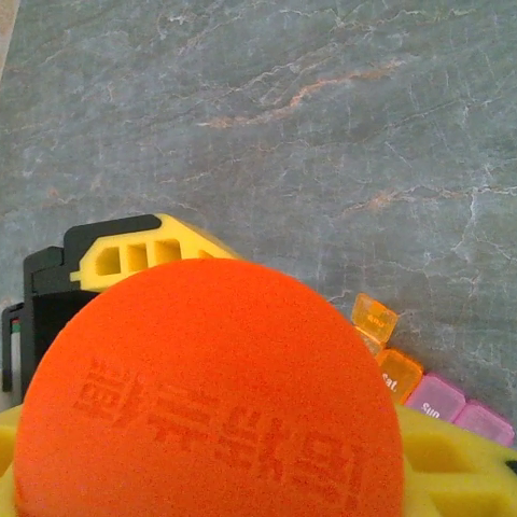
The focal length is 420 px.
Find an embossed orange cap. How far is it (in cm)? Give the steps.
Location: (208, 390)
Endpoints: (30, 387), (383, 387)
Apparent size = 383 − 30 = 353 px
True size ≈ 4.7 cm
Distance from the camera = focal length × true size ÷ apparent size = 420 × 4.7 ÷ 353 = 5.6 cm
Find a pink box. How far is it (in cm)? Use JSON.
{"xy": [435, 397], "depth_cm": 26.9}
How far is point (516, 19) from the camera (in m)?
0.278
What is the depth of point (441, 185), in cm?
29.5
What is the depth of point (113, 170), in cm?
46.0
